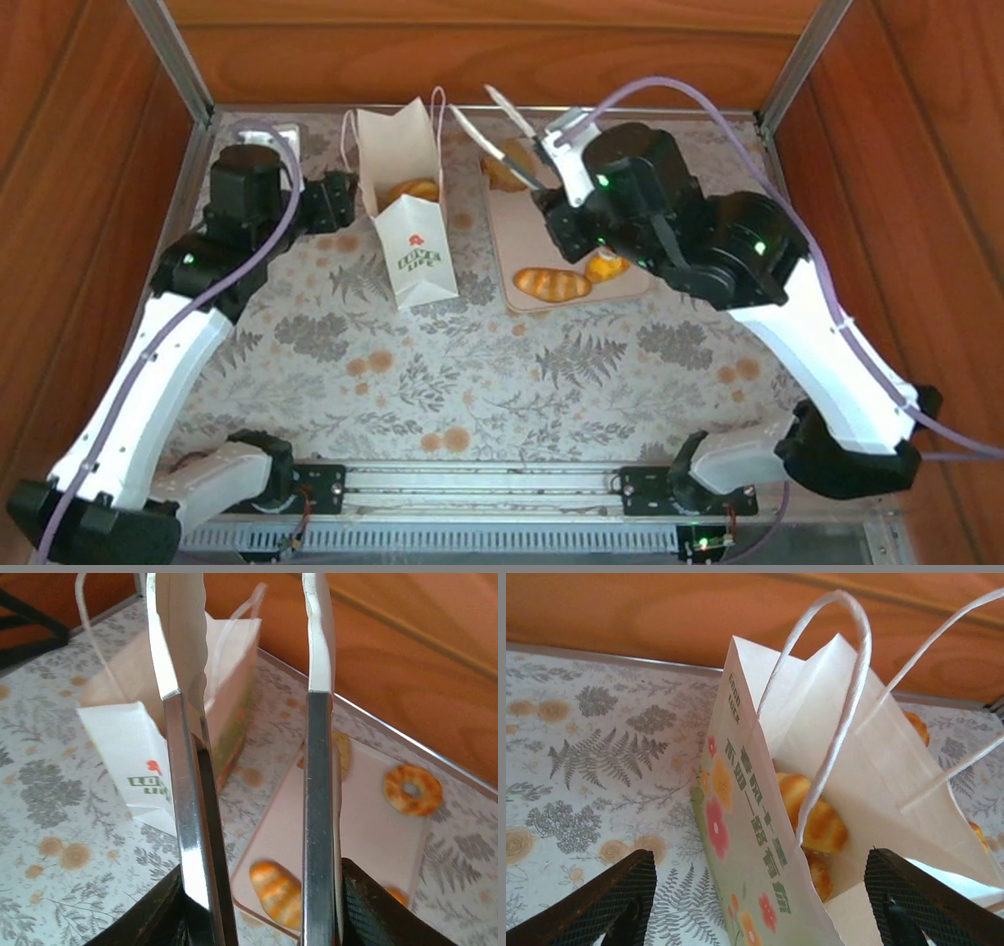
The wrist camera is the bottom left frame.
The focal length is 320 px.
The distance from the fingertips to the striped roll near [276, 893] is 38.0 centimeters.
